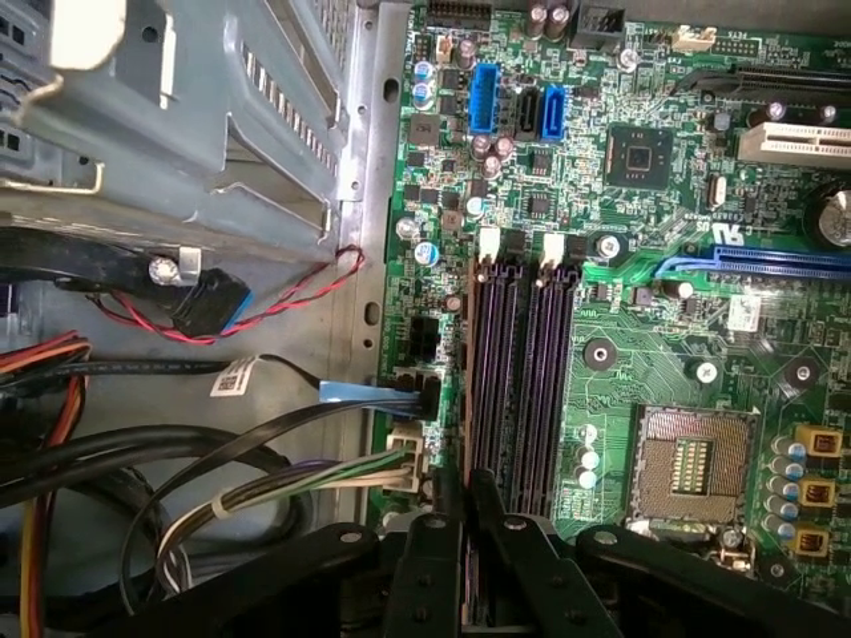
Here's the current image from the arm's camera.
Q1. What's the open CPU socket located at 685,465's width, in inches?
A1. My estimate is 1.7 inches.

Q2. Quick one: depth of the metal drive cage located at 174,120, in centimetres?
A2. About 6.9 centimetres from the camera.

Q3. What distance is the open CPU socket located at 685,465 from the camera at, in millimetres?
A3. I'd estimate 193 millimetres.

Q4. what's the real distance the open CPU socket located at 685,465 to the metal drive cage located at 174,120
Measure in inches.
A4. They're about 7.7 inches apart.

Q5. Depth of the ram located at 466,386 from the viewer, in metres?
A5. It's about 0.184 metres away.

